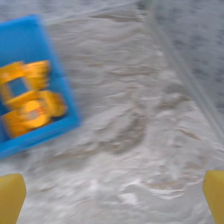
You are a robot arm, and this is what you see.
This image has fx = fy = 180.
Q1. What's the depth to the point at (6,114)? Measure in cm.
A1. 36.0 centimetres

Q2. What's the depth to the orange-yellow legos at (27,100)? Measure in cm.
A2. 37.6 centimetres

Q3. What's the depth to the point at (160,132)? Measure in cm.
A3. 39.1 centimetres

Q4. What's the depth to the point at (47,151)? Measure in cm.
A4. 36.3 centimetres

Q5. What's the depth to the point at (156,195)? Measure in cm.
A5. 33.6 centimetres

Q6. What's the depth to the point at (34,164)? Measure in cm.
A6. 35.1 centimetres

